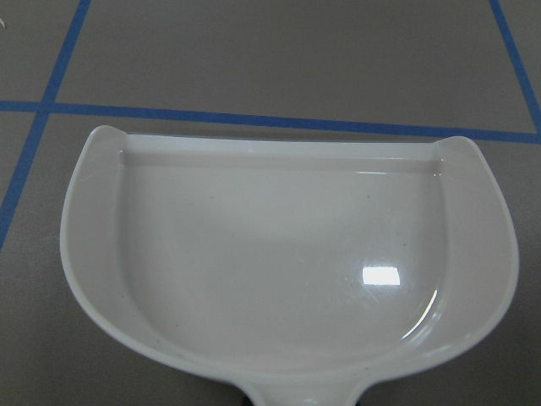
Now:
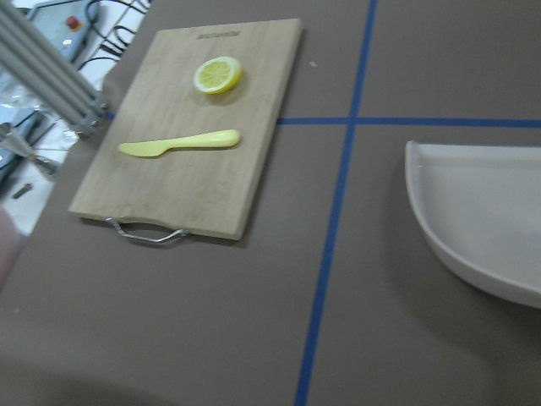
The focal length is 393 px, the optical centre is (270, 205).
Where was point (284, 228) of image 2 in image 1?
out of view
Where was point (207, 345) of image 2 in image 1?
out of view
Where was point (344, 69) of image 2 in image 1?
[45, 33]
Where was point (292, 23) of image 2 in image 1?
out of view
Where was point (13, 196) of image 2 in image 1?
out of view
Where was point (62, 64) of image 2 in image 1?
out of view
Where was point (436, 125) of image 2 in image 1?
[162, 118]
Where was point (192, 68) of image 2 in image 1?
out of view
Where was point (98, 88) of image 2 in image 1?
out of view
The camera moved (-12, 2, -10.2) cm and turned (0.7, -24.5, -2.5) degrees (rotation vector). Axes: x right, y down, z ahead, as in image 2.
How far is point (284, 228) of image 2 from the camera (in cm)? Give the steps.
In image 1: out of view, so can't triangulate
Estimated depth ≈ 40.3 cm
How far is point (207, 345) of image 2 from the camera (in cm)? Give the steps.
In image 1: out of view, so can't triangulate
Estimated depth ≈ 36.8 cm
